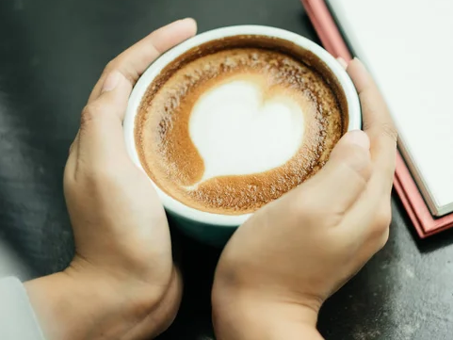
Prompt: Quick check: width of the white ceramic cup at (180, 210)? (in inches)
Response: approximately 3.5 in

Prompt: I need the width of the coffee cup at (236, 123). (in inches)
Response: approximately 3.8 in

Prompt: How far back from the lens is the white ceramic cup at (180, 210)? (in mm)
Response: approximately 350 mm

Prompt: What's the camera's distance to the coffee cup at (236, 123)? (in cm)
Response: approximately 38.6 cm

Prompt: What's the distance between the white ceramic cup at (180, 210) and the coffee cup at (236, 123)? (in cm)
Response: approximately 5.5 cm

